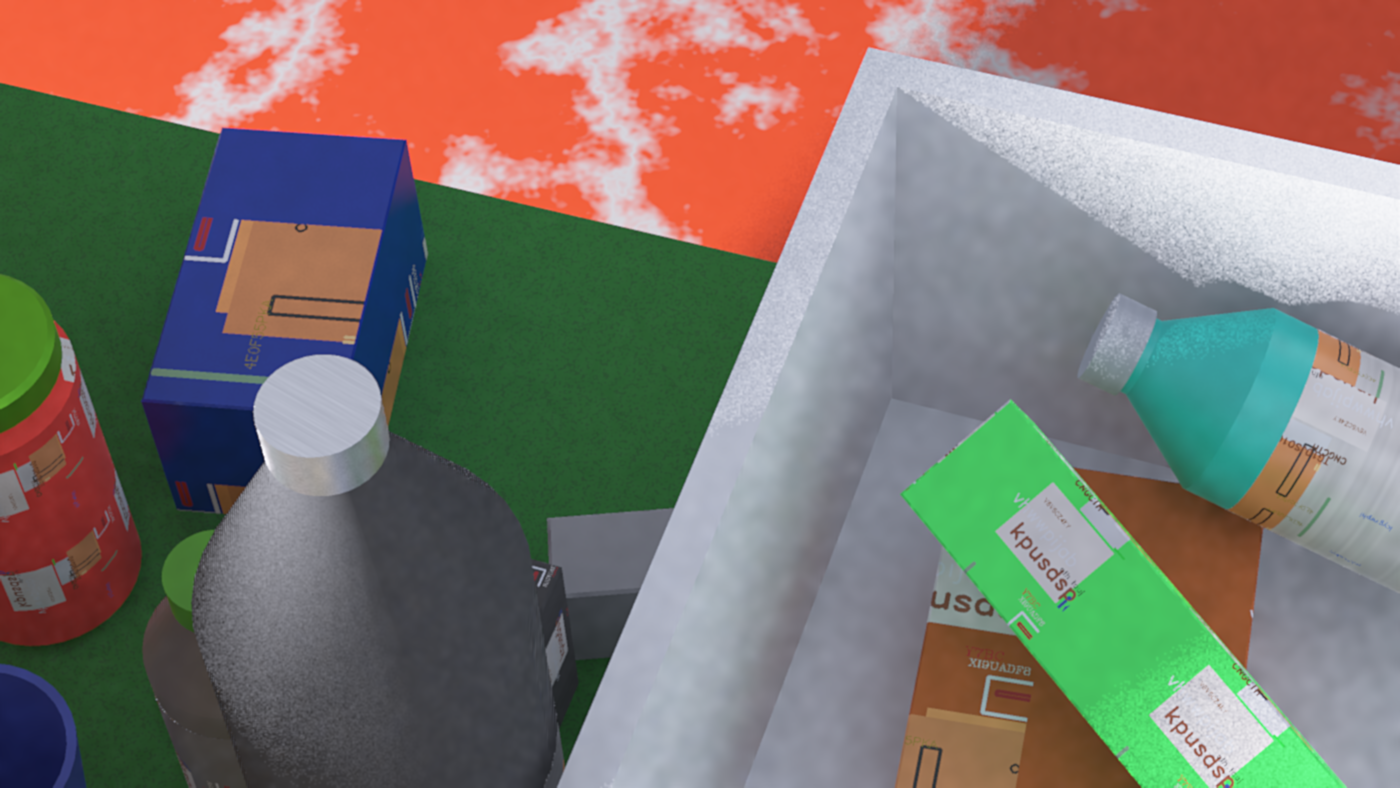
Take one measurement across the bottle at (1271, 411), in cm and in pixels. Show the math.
Real span ≈ 6.3 cm
Edges: (1225, 508), (1312, 327)
Span in pixels = √((1312 − 1225)² + (508 − 327)²) = 201 px
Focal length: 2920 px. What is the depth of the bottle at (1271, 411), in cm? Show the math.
Distance from the camera = focal length × real span / span in pixels = 2920 × 6.3 / 201 = 91.5 cm
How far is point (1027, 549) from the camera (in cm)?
87.5
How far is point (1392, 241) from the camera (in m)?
0.91
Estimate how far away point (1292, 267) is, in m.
0.93
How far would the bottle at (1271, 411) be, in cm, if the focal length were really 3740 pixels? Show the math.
Distance from the camera = focal length × real span / span in pixels = 3740 × 6.3 / 201 = 117.2 cm
